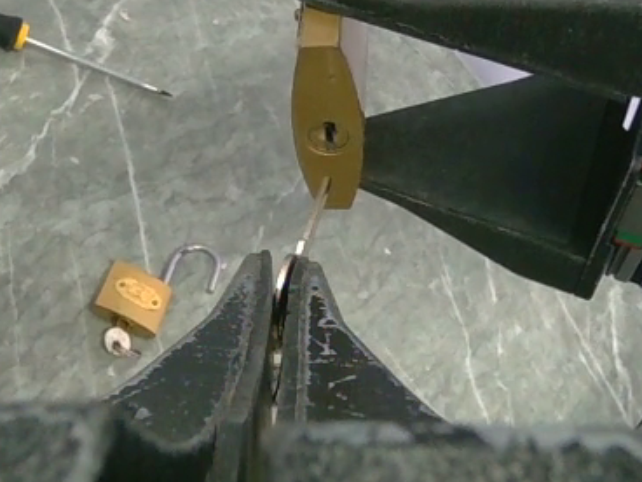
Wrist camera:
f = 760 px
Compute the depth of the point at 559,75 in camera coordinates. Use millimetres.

148 mm

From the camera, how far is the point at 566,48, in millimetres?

142 mm

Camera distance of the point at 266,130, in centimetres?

54.1 cm

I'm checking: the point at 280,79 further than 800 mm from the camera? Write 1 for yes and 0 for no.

0

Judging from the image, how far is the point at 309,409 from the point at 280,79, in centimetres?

52.2 cm

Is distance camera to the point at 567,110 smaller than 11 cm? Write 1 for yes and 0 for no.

0

